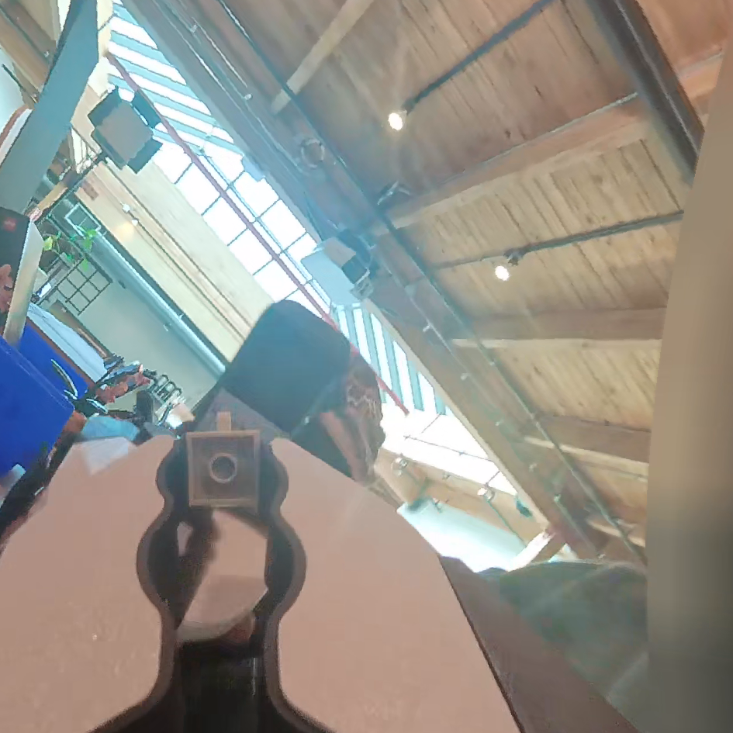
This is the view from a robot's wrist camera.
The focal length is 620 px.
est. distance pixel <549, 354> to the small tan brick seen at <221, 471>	5.4 meters
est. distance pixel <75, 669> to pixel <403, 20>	4.5 meters
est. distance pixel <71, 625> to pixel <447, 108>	4.6 meters
